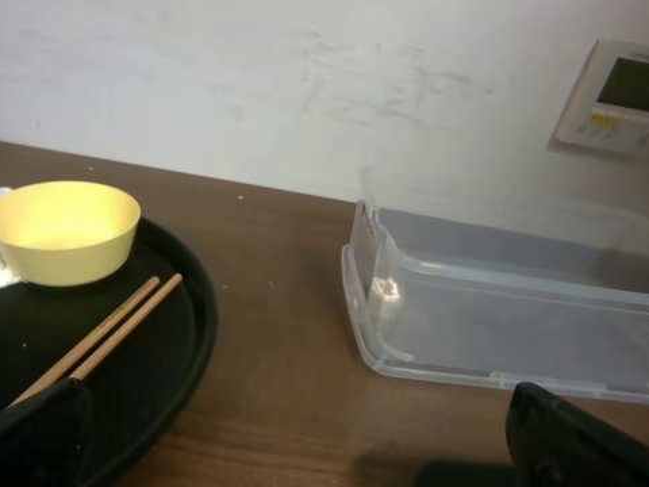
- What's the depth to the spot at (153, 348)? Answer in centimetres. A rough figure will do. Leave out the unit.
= 31
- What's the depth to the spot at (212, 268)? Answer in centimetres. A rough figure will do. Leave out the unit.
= 42
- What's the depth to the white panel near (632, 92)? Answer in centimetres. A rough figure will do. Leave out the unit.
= 57
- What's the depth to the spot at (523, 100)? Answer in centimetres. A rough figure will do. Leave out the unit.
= 58
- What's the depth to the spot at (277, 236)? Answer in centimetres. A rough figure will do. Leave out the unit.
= 50
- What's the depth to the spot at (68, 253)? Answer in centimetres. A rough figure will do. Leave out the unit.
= 32
